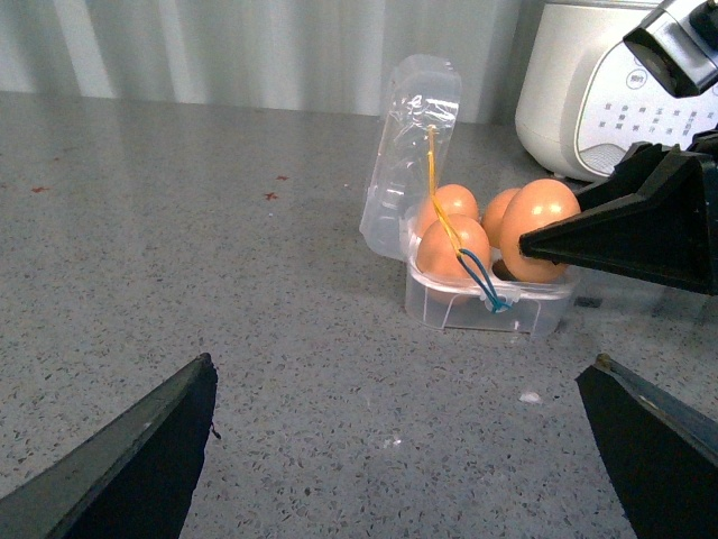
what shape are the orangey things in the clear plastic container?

they're oval, rounded like an egg.

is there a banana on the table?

no, there's no banana on the table.

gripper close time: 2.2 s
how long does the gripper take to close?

2.2 s

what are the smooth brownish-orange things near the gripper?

they look like brown eggs.

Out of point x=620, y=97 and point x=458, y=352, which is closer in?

Point x=458, y=352 is nearer the lens.

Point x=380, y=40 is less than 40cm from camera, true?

no

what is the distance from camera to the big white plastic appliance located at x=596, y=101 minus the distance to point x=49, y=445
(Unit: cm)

22.6cm farther.

